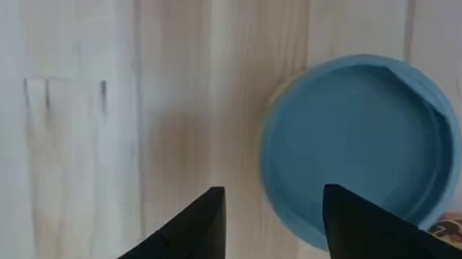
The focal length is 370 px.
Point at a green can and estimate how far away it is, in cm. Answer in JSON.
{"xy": [361, 146], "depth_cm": 12.2}
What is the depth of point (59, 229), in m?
0.181
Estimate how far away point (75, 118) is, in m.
0.173
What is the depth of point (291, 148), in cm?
12.0
